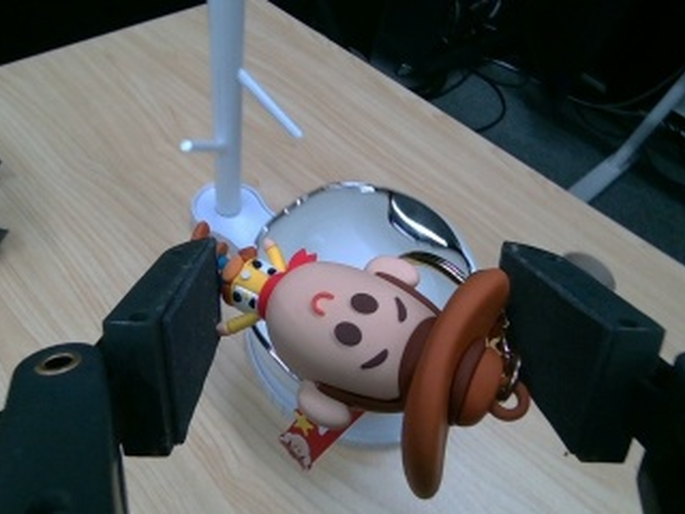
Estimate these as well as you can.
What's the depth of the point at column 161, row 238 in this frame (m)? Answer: ~0.362 m
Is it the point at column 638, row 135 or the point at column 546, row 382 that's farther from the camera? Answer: The point at column 638, row 135
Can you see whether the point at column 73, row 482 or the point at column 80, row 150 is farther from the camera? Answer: The point at column 80, row 150
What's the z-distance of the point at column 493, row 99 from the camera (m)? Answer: ~1.722 m
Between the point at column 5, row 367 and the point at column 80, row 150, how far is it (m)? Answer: ~0.208 m
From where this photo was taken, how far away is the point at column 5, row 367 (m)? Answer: ~0.284 m
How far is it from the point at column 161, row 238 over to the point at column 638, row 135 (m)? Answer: ~1.545 m
